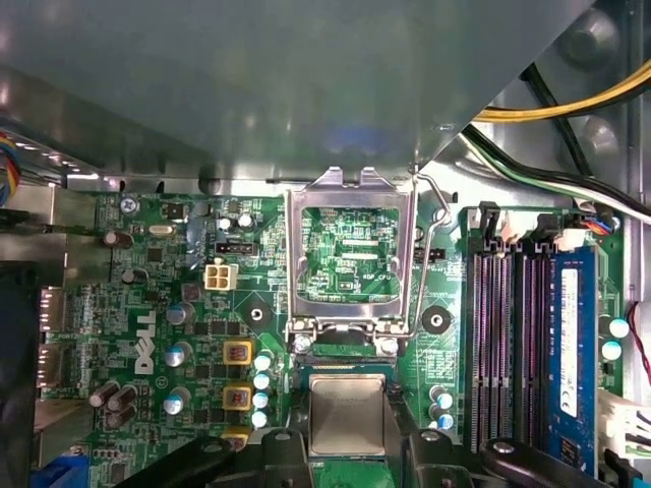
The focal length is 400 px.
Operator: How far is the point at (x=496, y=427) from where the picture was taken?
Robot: ~16.3 cm
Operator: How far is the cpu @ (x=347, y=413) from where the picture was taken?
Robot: ~15.7 cm
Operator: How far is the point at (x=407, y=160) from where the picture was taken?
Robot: ~13.8 cm
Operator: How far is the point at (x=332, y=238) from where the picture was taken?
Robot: ~17.0 cm
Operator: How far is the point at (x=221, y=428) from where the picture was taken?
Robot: ~16.6 cm
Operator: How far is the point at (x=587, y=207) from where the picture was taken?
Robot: ~17.1 cm
